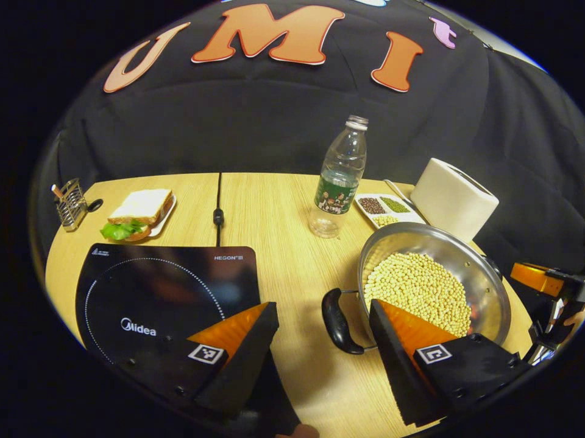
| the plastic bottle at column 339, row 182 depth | 0.28 m |
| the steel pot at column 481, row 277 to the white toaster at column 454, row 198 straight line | 0.21 m |
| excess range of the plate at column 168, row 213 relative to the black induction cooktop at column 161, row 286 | 0.15 m |
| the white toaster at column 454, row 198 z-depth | 0.32 m |
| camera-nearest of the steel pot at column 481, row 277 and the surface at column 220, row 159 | the steel pot at column 481, row 277 |
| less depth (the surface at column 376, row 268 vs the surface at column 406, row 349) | the surface at column 406, row 349 |
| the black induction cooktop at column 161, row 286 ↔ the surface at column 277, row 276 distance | 0.16 m |
